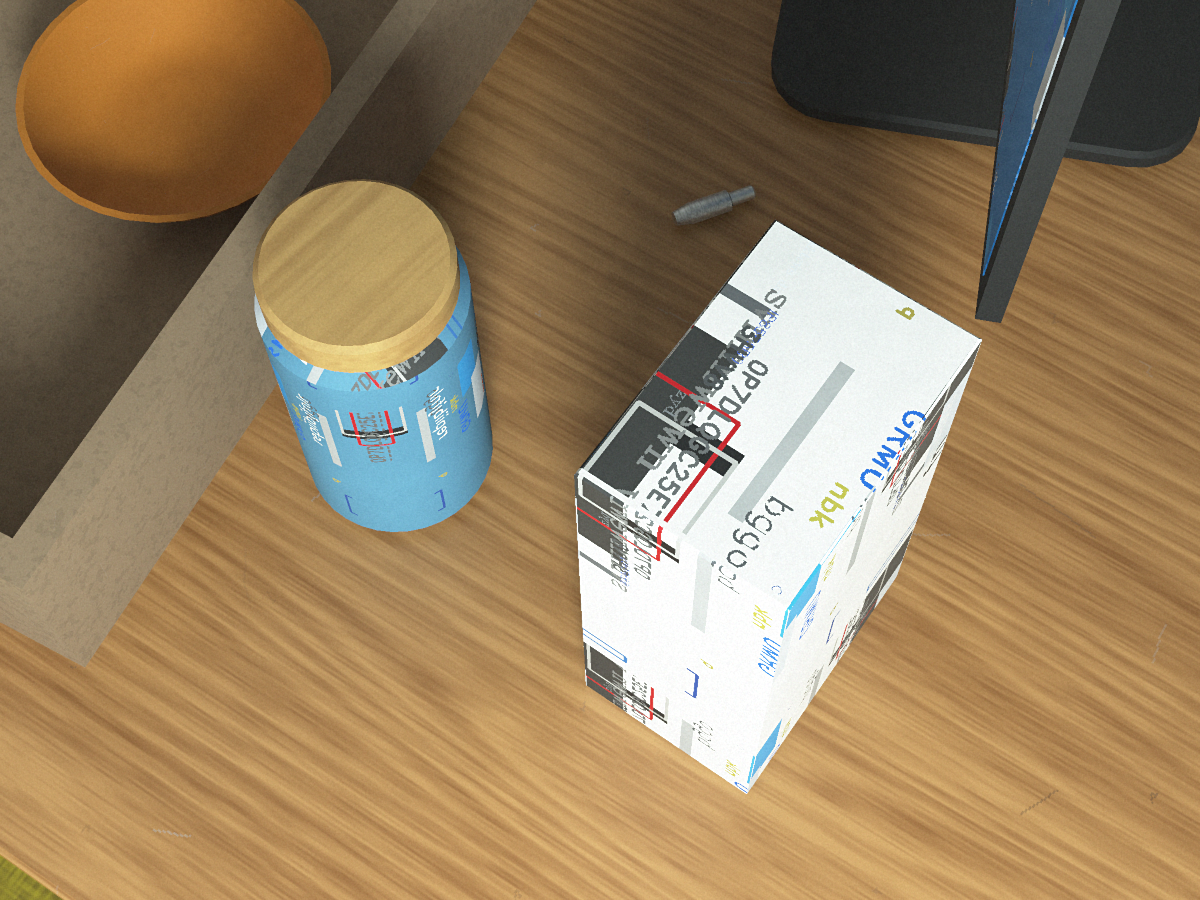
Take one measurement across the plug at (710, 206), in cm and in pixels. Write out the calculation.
Actual span ≈ 3.4 cm
Edge pixels: (673, 219), (754, 191)
Span in the image = √((754 − 673)² + (219 − 191)²) = 86 px
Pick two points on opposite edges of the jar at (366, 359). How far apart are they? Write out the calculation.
Actual span ≈ 6.5 cm
Edge pixels: (281, 390), (475, 320)
Span in the image = √((475 − 281)² + (390 − 320)²) = 206 px
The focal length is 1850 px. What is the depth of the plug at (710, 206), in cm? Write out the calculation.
Depth = focal length × actual span ÷ span in the image = 1850 × 3.4 ÷ 86 = 73.1 cm
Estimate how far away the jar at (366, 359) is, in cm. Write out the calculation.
Depth = focal length × actual span ÷ span in the image = 1850 × 6.5 ÷ 206 = 58.4 cm
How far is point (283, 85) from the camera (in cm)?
73.6
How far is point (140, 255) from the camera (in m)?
0.713
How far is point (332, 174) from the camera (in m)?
0.655
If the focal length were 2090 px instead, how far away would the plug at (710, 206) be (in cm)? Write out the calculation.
Depth = focal length × actual span ÷ span in the image = 2090 × 3.4 ÷ 86 = 82.6 cm
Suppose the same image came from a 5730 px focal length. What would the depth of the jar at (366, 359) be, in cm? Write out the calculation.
Depth = focal length × actual span ÷ span in the image = 5730 × 6.5 ÷ 206 = 180.8 cm
